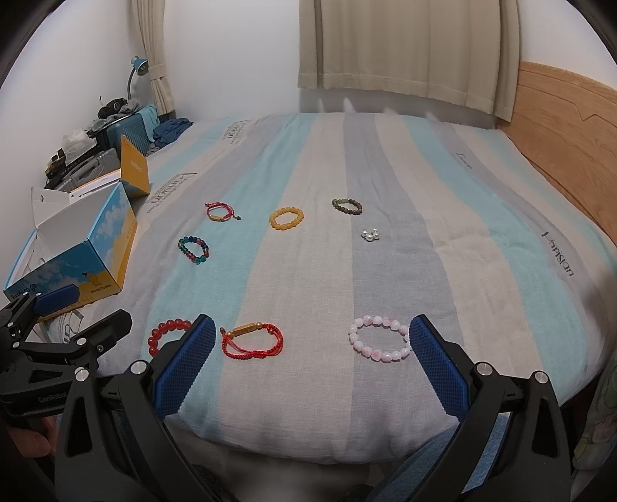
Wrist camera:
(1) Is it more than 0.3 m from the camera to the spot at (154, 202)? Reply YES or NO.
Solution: YES
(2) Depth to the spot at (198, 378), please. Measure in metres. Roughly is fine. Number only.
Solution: 0.22
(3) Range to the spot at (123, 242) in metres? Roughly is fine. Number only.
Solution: 0.36
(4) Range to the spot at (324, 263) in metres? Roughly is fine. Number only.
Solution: 0.35
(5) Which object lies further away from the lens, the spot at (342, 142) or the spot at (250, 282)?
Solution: spot at (342, 142)
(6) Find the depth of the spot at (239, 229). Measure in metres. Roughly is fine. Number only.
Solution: 0.42
